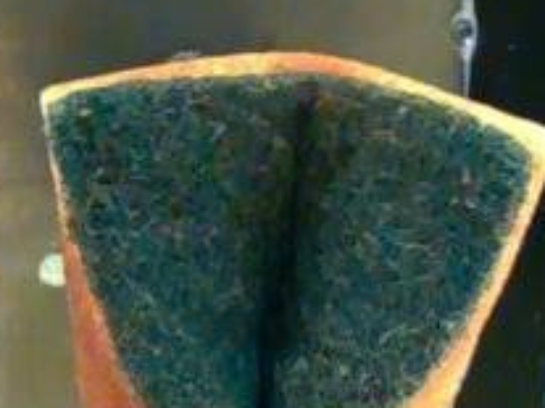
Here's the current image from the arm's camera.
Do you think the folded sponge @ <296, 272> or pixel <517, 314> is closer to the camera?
folded sponge @ <296, 272>
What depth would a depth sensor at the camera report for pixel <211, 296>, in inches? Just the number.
3.3
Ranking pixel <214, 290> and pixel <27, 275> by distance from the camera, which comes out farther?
pixel <27, 275>
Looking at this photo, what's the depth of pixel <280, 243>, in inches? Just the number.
3.5
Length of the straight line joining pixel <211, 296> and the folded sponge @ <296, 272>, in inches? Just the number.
0.4
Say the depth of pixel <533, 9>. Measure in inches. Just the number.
7.5
